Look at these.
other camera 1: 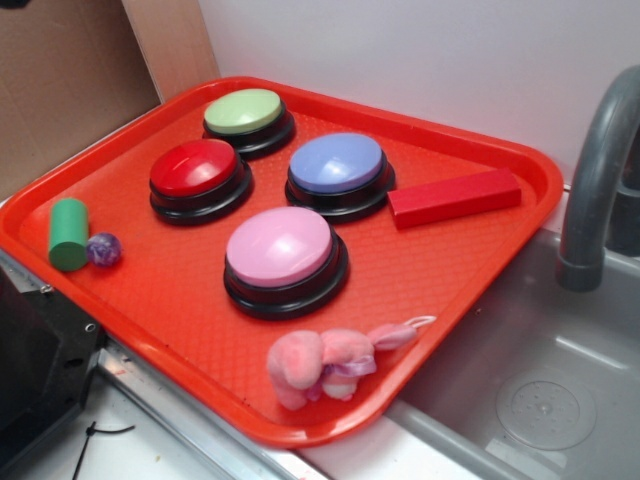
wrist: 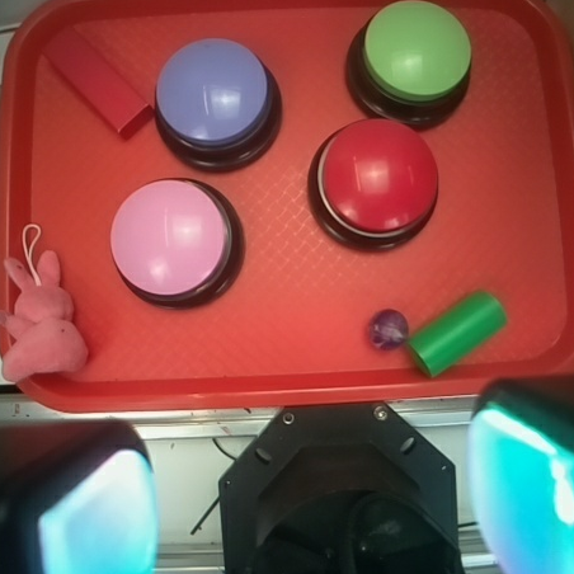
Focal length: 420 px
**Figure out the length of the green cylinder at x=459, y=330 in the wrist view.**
65 mm

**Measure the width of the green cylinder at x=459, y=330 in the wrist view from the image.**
29 mm

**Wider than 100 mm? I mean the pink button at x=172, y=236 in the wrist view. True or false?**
False

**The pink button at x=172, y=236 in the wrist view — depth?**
251 mm

